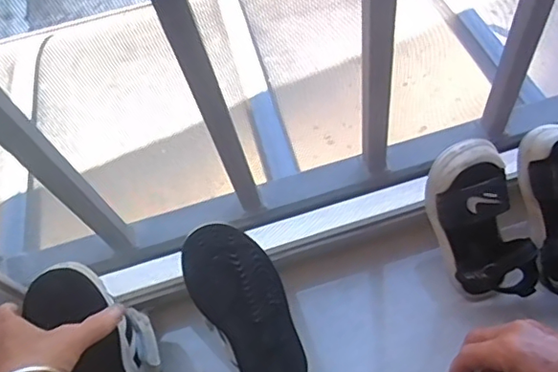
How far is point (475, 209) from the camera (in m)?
0.503
